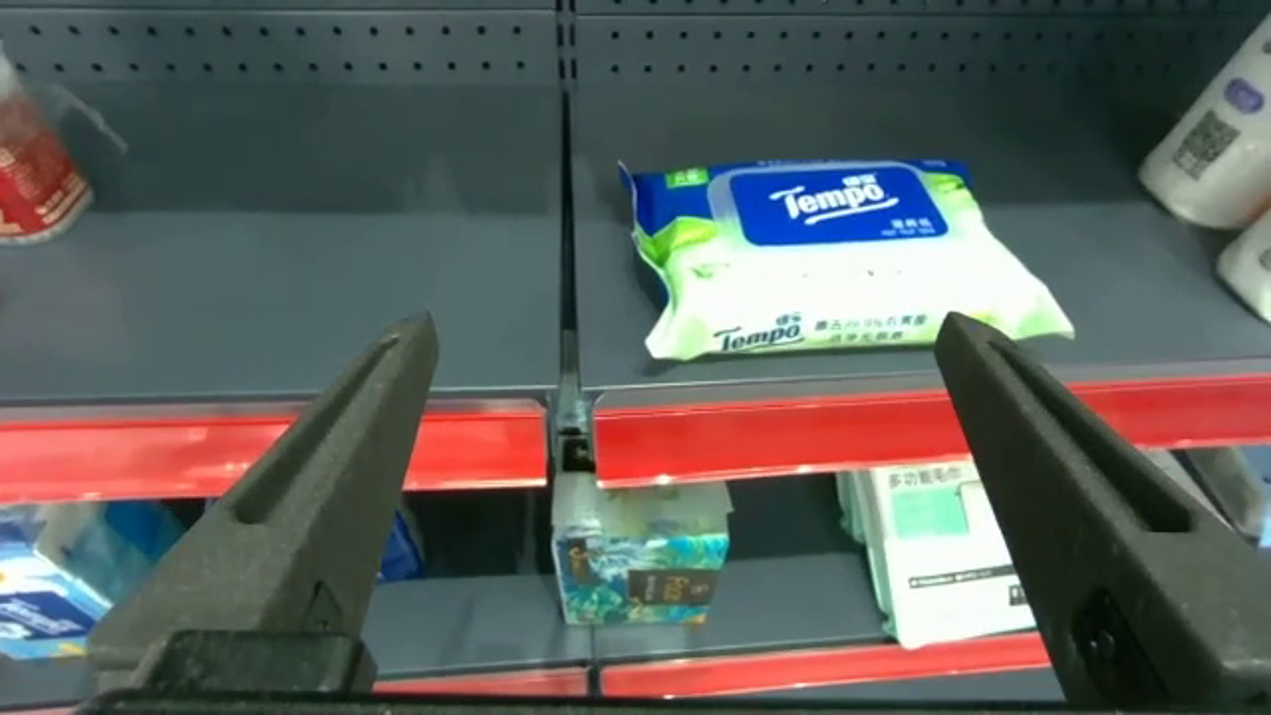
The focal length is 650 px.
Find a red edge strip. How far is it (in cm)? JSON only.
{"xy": [827, 666], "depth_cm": 61.9}
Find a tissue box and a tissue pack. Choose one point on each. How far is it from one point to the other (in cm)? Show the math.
Tissue box: at (638, 537), depth ≈ 47.6 cm
Tissue pack: at (809, 255), depth ≈ 28.8 cm
Difference across the image ≈ 19.4 cm
Depth difference = 47.6 - 28.8 = 18.8 cm
Straight-line distance = sqrt(difference across the image^2 + depth difference^2) = sqrt(19.4^2 + 18.8^2) = 27.0 cm
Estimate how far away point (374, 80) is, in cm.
47.2
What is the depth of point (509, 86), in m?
0.482
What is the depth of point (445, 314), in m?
0.324
